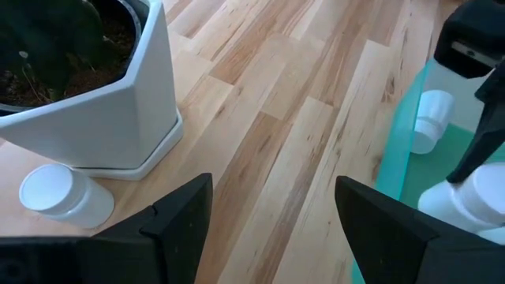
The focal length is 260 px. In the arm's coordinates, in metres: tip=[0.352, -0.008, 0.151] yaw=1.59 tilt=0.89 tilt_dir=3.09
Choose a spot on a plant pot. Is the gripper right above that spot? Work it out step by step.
Plant pot: pixel (94, 94)
Where the gripper would land: (252, 247)
Gap right in the picture ~ -0.099 m
Gap up in the picture ~ 0.058 m
Picture right, in the arm's axes = (cos(yaw), sin(yaw)) = (cos(1.59), sin(1.59)) = (-0.019, 1.000)
Picture up, in the arm's axes = (-sin(yaw), cos(yaw)) = (-1.000, -0.019)
Move = gap right * picture right + gap up * picture up = -0.099 * (-0.019, 1.000) + 0.058 * (-1.000, -0.019) = (-0.056, -0.100) m
Target = tip + move = (0.352, -0.008) + (-0.056, -0.100) = (0.296, -0.108) m
Distance to move = sqrt((-0.056)**2 + (-0.100)**2) = 0.115 m
Lined up (within 0.02 m)? 0.115 >= 0.02, so no
